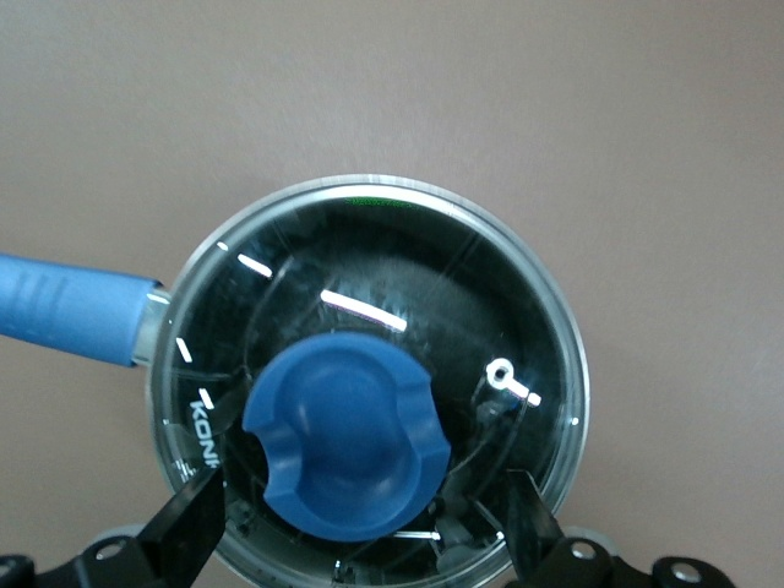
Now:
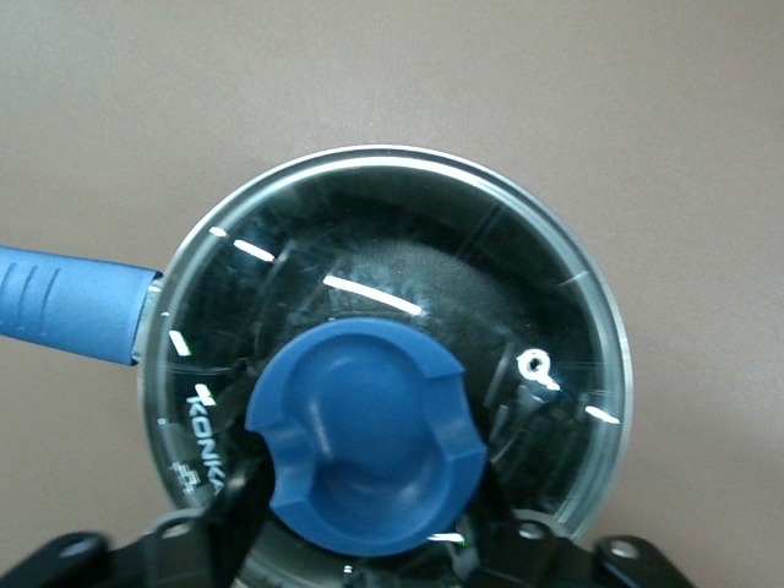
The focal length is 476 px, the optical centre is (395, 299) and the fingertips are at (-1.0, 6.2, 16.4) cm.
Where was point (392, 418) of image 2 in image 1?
[371, 420]
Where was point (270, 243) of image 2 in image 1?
[268, 262]
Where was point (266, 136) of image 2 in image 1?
[260, 153]
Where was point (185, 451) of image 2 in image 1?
[188, 450]
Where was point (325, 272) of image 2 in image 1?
[315, 292]
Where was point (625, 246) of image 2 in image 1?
[591, 263]
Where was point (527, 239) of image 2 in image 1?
[500, 264]
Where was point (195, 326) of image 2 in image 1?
[198, 337]
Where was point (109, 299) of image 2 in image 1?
[112, 306]
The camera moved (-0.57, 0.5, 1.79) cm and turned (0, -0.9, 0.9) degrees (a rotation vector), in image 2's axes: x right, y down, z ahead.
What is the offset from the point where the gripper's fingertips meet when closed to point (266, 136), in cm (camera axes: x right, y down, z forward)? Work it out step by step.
Same point in image 1: (260, 153)
Lens distortion: small
Corrected for the turn = (260, 153) rotated by (0, 0.9, -0.9) degrees = (266, 156)
Parallax in y = 156 - 136 = 20 px
Pixels from centre = 156 - 299 = -143 px
Depth = (focal length * move down - pixels from centre * move ahead) / parallax = (476 * 0.5 - (-143) * 1.79) / 20 = (238 - (-255.97)) / 20 = 493.97 / 20 = 24.7 cm
Right of the camera = (x - centre x) * depth / focal length = (266 - 395) * 24.7 / 476 = -6.7 cm
Down from the camera = (y - centre y) * depth / focal length = (136 - 299) * 24.7 / 476 = -8.5 cm
Offset = (right, down, depth) - fingertips = (-6.7, -8.5, 24.7) - (-1.0, 6.2, 16.4) = (-5.7, -14.7, 8.3) cm
Is that point where the fingertips would close? no
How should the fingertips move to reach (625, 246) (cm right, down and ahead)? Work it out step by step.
Same point in image 1: (591, 263)
Lens distortion: small
Corrected for the turn = (591, 263) rotated by (0, 0.9, -0.9) degrees = (599, 260)
Parallax in x = 599 - 625 = -26 px
Pixels from centre = 599 - 395 = 204 px
Depth = (focal length * move right - pixels from centre * move ahead) / parallax = (476 * (-0.57) - 204 * 1.79) / (-26) = (-271.32 - 365.16) / (-26) = -636.48 / (-26) = 24.5 cm
Right of the camera = (x - centre x) * depth / focal length = (625 - 395) * 24.5 / 476 = 11.8 cm
Down from the camera = (y - centre y) * depth / focal length = (246 - 299) * 24.5 / 476 = -2.7 cm
Offset = (right, down, depth) - fingertips = (11.8, -2.7, 24.5) - (-1.0, 6.2, 16.4) = (12.8, -8.9, 8.1) cm
Is that point where the fingertips would close? no
